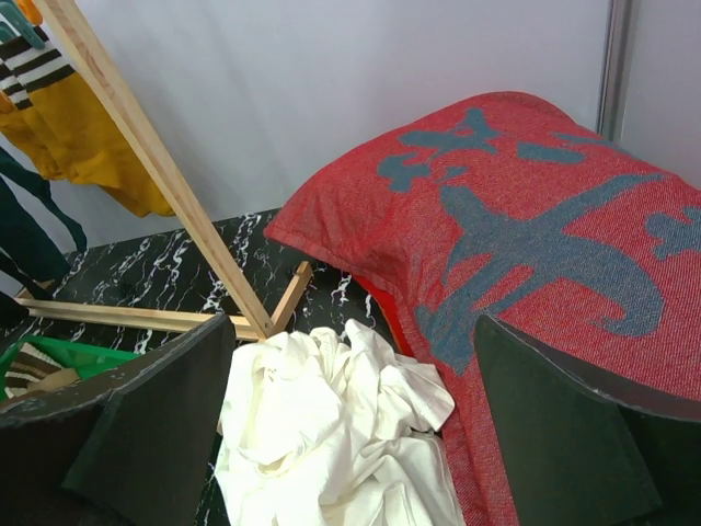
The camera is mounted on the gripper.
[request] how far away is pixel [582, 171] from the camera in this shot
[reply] Depth: 15.9 in.
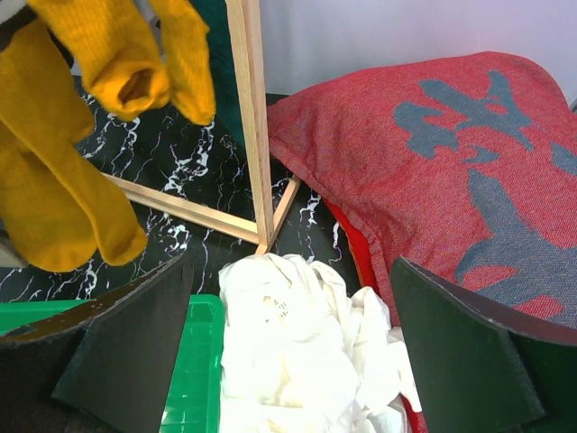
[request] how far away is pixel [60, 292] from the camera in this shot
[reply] Depth: 18.0 in.
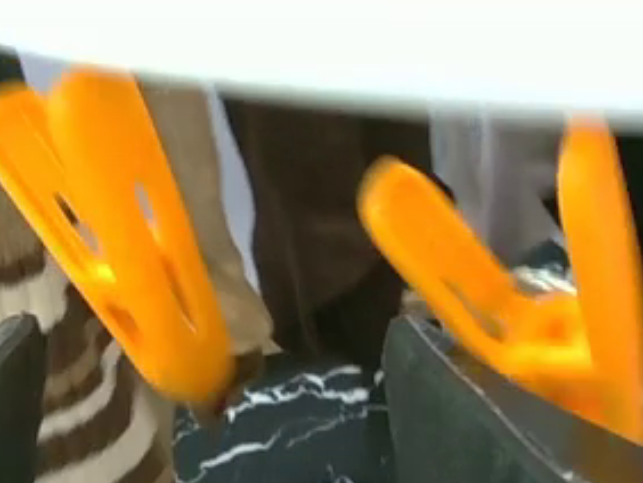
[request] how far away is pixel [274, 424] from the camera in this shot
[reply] Depth: 26.4 in.
